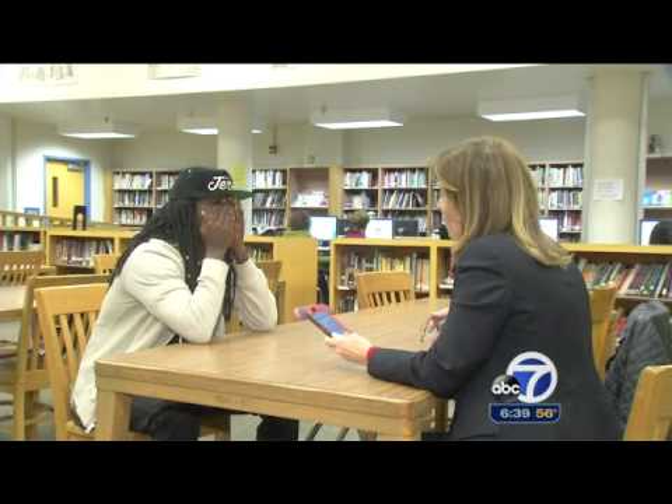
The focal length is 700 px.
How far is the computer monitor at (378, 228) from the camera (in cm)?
810.9
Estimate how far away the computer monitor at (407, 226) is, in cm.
835.9
